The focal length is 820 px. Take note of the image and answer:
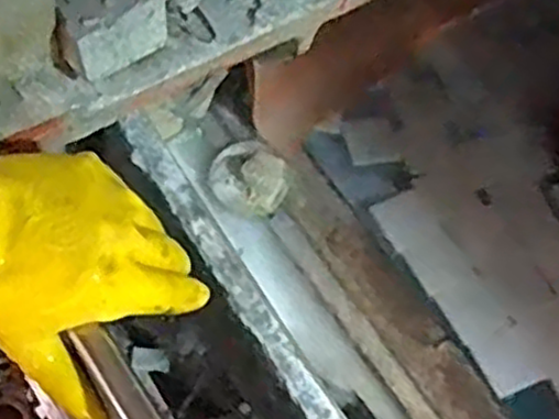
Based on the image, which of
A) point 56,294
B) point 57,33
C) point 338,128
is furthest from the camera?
point 338,128

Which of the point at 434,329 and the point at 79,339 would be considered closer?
the point at 79,339

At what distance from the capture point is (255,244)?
2.294 feet

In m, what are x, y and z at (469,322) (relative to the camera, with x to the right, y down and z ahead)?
(0.150, 0.092, 0.691)

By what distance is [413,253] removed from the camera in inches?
28.01

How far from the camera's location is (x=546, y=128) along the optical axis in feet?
2.51

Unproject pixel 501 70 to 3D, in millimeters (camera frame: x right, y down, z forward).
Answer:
(194, -124, 779)

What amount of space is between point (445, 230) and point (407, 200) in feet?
0.13

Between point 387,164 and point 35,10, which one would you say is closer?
point 35,10

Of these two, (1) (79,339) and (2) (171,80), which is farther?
(2) (171,80)

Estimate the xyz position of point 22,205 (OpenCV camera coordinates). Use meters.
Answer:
(-0.129, -0.003, 0.396)

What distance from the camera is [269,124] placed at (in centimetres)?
72.9

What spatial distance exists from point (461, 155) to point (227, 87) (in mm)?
213

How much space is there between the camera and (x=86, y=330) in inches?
16.41

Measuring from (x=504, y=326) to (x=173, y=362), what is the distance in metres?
0.39

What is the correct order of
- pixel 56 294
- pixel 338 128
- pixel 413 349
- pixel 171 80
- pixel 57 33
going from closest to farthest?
pixel 56 294
pixel 57 33
pixel 171 80
pixel 413 349
pixel 338 128

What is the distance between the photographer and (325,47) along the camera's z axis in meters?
0.77

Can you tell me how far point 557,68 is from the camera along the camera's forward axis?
0.78 meters

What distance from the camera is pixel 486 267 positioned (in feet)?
2.35

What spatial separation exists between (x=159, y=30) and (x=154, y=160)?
0.13 meters

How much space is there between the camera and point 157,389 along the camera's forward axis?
92.1cm

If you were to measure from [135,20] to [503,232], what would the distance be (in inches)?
15.85

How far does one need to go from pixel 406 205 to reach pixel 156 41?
0.32 meters
